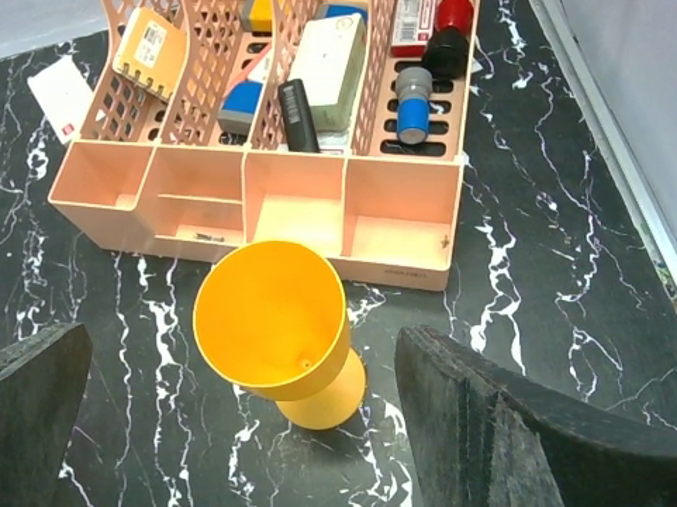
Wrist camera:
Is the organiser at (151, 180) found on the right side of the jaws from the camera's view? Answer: no
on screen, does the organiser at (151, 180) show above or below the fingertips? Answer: above
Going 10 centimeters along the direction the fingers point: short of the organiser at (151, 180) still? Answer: yes
